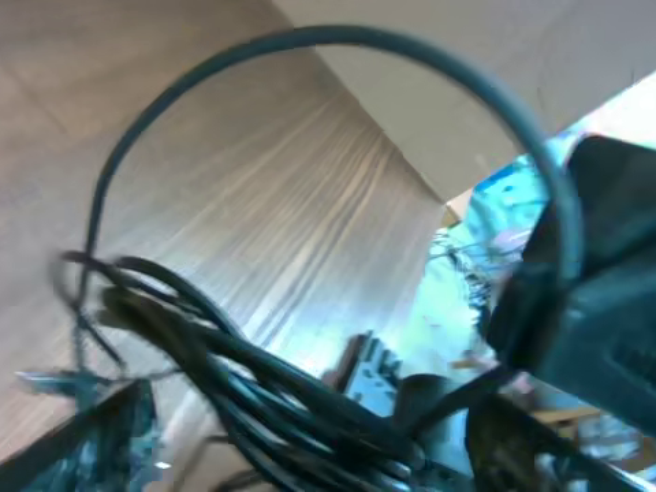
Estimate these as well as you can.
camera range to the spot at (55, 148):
0.374 m.
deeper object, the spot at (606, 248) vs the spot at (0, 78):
The spot at (0, 78).
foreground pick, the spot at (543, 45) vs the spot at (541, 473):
The spot at (541, 473).
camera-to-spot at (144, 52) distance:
0.492 m.
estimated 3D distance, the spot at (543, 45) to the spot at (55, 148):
0.637 m.
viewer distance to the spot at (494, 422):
0.082 m.
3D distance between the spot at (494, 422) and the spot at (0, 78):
0.458 m.
